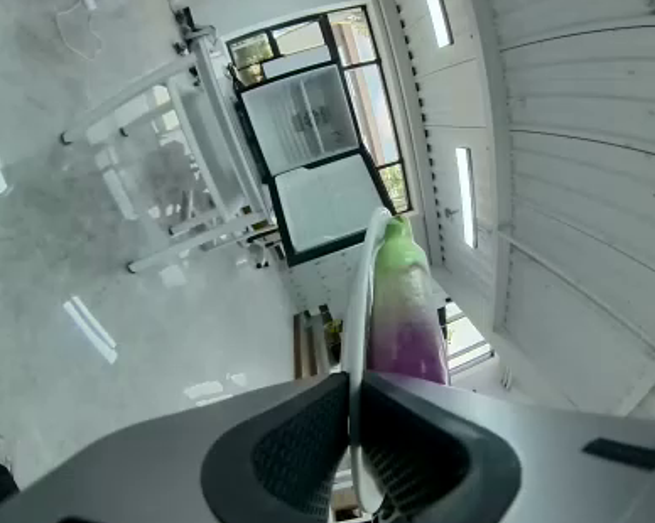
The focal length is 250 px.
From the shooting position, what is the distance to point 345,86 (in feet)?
3.20

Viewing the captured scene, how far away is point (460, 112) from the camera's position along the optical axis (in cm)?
255.4

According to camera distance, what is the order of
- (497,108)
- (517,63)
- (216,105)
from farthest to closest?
(497,108), (517,63), (216,105)

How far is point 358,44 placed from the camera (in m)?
3.25

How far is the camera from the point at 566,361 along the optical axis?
75.25 inches

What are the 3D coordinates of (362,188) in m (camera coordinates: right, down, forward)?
(0.141, -0.304, 1.018)

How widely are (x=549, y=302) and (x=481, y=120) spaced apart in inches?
81.59

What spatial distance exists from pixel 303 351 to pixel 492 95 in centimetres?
403.0

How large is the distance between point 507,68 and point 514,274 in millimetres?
2199

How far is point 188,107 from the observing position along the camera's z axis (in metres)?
0.97

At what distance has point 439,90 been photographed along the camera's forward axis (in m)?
2.76

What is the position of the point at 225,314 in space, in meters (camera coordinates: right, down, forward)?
(-0.985, 0.515, 2.378)

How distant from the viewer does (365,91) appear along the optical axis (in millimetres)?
3668

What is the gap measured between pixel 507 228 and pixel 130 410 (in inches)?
139.38

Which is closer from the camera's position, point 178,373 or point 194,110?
point 194,110

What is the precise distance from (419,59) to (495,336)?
4.12 meters

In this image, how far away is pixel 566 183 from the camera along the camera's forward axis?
149.2 centimetres

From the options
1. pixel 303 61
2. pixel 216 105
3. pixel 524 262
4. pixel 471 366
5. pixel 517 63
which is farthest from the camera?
pixel 471 366

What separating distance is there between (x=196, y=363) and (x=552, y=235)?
3.18m

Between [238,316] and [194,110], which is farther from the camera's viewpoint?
[238,316]

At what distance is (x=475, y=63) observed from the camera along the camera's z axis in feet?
6.36

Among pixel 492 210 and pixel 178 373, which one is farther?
pixel 492 210

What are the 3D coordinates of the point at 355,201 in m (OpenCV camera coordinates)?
(0.111, -0.243, 1.007)
